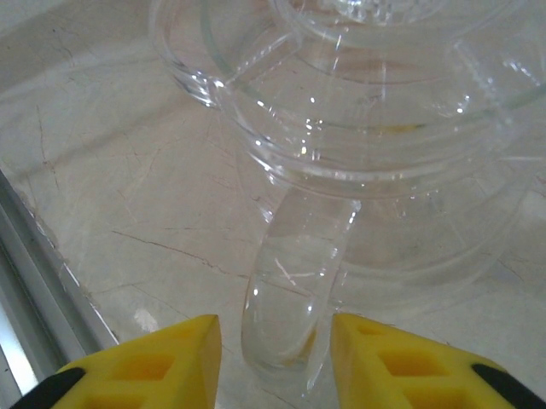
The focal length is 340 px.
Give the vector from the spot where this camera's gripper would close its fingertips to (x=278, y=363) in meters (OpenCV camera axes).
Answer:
(0.002, 0.026, 0.036)

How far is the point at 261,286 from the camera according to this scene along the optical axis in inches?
5.57

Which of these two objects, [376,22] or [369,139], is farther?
[376,22]

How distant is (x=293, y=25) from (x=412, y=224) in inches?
5.60

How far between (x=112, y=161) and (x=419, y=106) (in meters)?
0.166

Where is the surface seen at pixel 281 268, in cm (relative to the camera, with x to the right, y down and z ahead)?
(0.6, 2.7, 14.3)

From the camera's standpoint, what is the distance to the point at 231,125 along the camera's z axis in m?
0.182

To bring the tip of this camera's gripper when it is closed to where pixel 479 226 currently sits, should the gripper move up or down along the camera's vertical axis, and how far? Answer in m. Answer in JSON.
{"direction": "up", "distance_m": 0.027}

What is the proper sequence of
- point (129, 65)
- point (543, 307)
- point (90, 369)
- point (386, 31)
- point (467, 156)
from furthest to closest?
point (129, 65) → point (386, 31) → point (467, 156) → point (543, 307) → point (90, 369)

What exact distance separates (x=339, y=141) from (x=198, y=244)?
0.085 meters

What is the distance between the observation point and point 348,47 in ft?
0.610

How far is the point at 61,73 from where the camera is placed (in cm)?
23.4

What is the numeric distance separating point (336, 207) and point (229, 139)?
68mm

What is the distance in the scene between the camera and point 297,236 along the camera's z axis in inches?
5.84

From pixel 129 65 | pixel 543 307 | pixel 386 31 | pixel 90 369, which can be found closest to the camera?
pixel 90 369

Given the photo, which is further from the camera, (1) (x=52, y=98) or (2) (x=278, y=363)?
(1) (x=52, y=98)

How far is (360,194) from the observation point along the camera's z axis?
153 millimetres

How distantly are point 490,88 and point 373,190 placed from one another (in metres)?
0.076

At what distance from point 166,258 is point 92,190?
65 mm

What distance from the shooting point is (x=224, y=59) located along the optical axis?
20.4 centimetres

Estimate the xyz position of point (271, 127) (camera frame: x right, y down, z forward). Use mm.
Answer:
(1, -42, 178)

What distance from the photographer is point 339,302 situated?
0.437 ft

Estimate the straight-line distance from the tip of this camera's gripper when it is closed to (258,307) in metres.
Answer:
0.046

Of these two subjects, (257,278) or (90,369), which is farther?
(257,278)

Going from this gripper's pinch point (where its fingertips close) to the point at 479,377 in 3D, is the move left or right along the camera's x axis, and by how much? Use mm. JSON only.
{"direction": "right", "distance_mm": 36}

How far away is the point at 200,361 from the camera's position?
71 mm

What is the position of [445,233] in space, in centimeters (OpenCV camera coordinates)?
(7.2, 1.1, 13.5)
